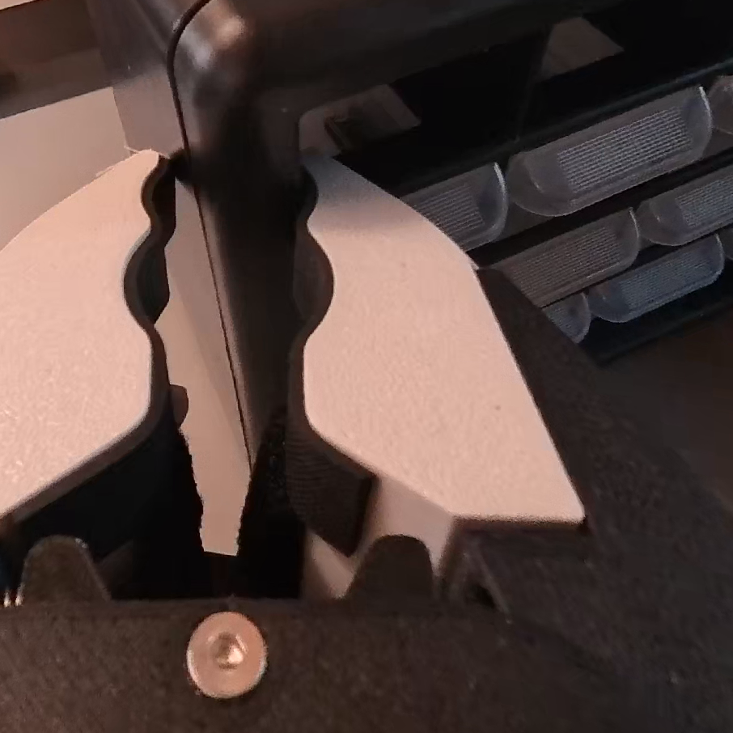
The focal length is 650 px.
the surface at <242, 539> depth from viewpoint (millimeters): 257
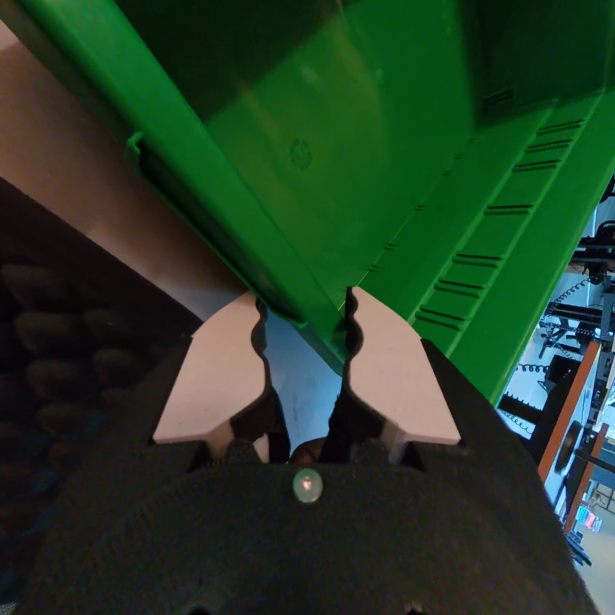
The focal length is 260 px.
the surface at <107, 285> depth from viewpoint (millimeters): 93
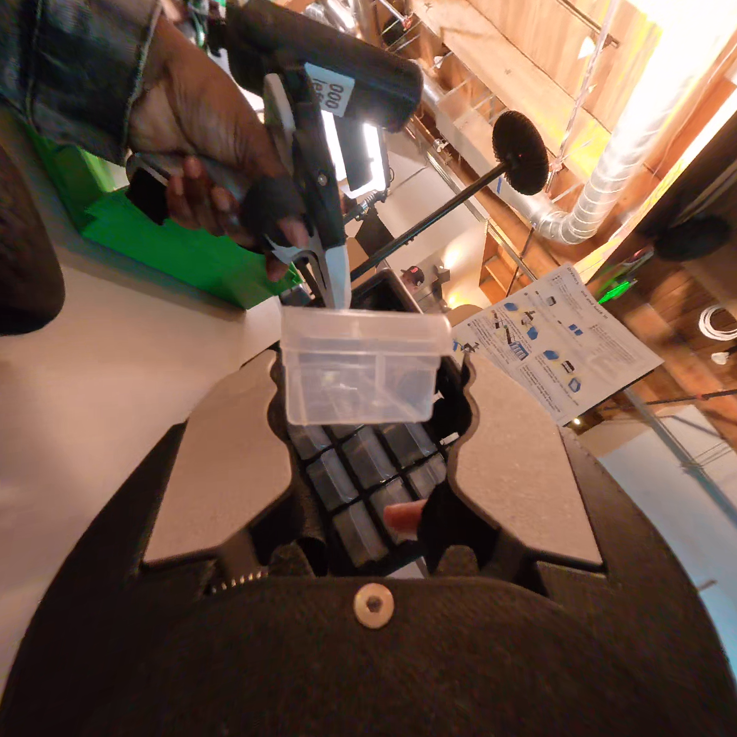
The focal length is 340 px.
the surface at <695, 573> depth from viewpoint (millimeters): 3723
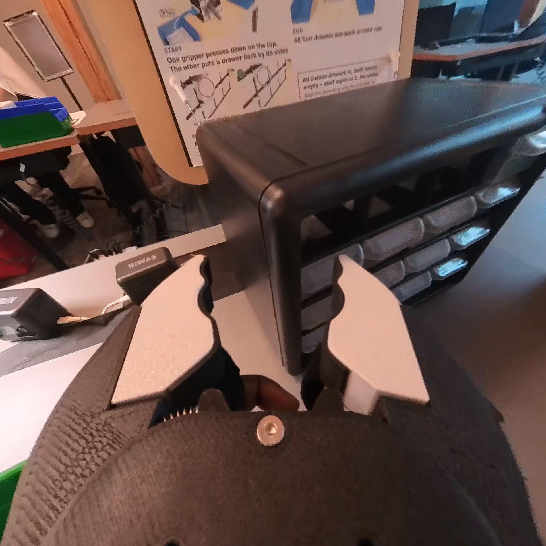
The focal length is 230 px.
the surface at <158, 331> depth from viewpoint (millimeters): 78
